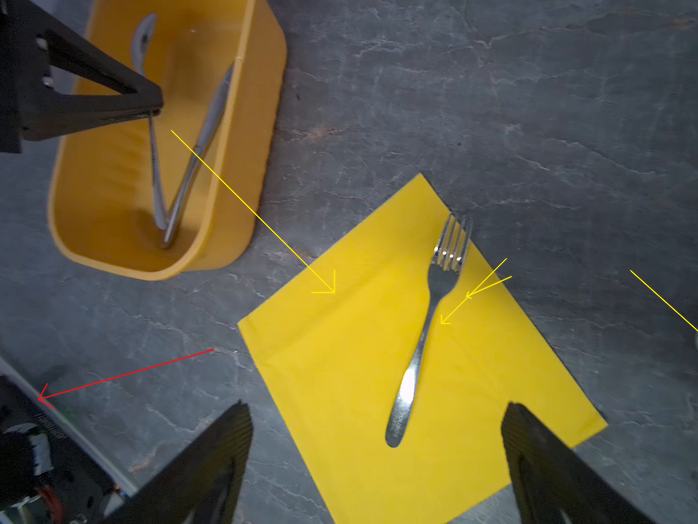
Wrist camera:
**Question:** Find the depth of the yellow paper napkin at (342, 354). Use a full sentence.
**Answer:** Seen from the camera, the yellow paper napkin at (342, 354) lies at a depth of 238 mm.

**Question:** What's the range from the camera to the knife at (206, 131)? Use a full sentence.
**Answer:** From the viewpoint of this photo, the knife at (206, 131) is 293 mm away.

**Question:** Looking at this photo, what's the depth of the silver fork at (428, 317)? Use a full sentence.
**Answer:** The z-distance from the camera to the silver fork at (428, 317) is 215 mm.

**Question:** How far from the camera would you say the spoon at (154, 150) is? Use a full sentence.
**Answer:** The estimated depth of the spoon at (154, 150) from the camera is 313 mm.

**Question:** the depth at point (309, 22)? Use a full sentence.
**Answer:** Point (309, 22) appears at a camera distance of 271 mm.

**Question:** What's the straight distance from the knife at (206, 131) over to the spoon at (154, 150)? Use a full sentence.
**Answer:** The distance separating the knife at (206, 131) and the spoon at (154, 150) is roughly 62 mm.

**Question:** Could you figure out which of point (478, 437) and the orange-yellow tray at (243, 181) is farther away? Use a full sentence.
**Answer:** Between the orange-yellow tray at (243, 181) and point (478, 437), the one that lies farther from the camera is the orange-yellow tray at (243, 181).

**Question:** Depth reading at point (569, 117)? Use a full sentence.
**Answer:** Looking through the camera, point (569, 117) is about 194 mm away.

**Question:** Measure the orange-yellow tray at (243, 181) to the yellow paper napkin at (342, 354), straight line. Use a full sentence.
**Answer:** The Euclidean distance from the orange-yellow tray at (243, 181) to the yellow paper napkin at (342, 354) measures 149 mm.

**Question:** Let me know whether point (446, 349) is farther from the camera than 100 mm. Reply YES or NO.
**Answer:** YES

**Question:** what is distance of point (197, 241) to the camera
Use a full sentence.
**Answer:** Point (197, 241) lies at roughly 209 mm from the camera.

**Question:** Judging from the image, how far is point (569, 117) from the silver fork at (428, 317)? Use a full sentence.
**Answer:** The straight-line distance between point (569, 117) and the silver fork at (428, 317) is 169 mm.

